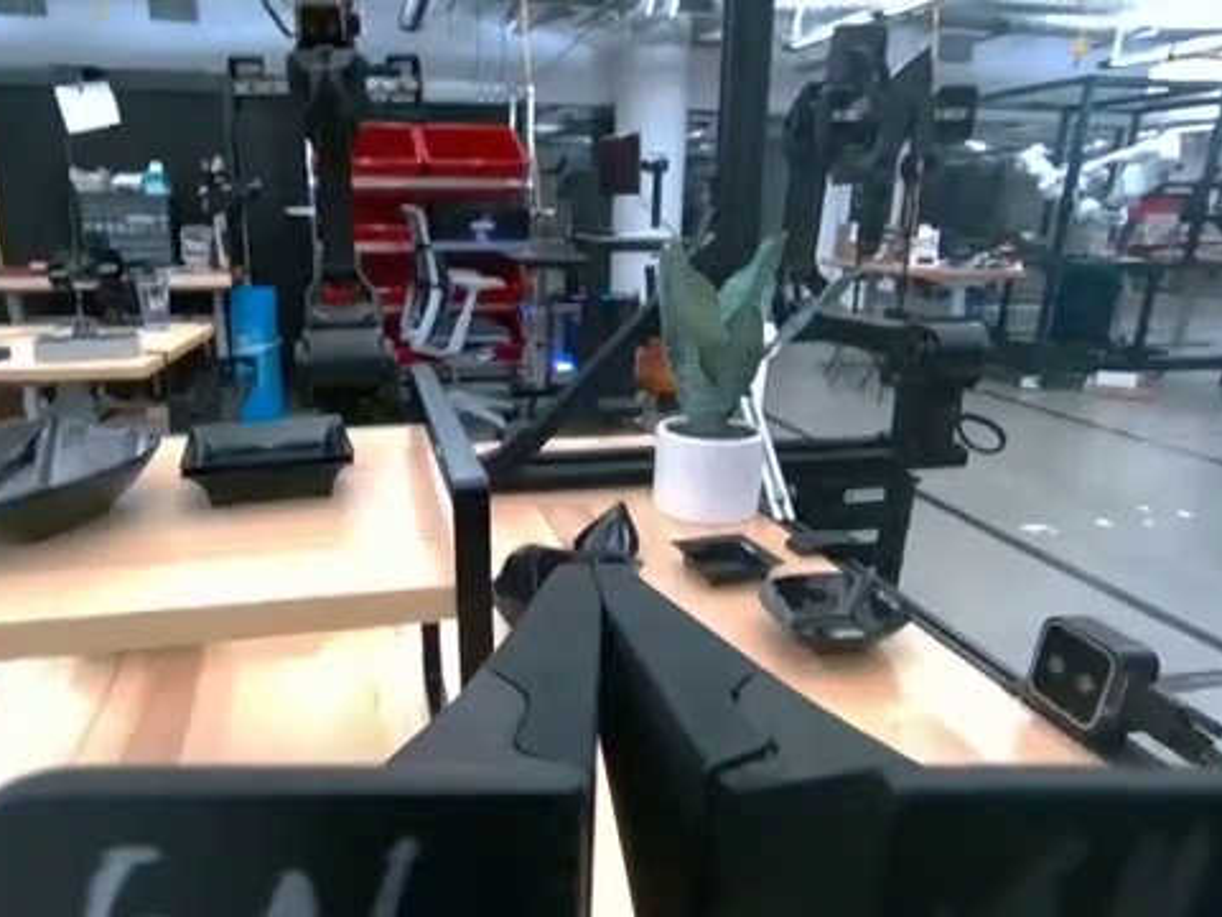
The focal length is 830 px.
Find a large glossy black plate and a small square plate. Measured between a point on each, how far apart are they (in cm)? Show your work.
Large glossy black plate: at (11, 482), depth ~ 26.5 cm
Small square plate: at (729, 559), depth ~ 62.1 cm
Offset in the image plane ~ 32.7 cm
Depth offset = 62.1 - 26.5 = 35.6 cm
Straight-line distance = sqrt(offset in the image plane**2 + depth offset**2) = sqrt(32.7**2 + 35.6**2) = 48.3 cm
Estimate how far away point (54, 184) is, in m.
4.31
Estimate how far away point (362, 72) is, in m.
0.77
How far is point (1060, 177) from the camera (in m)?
4.45
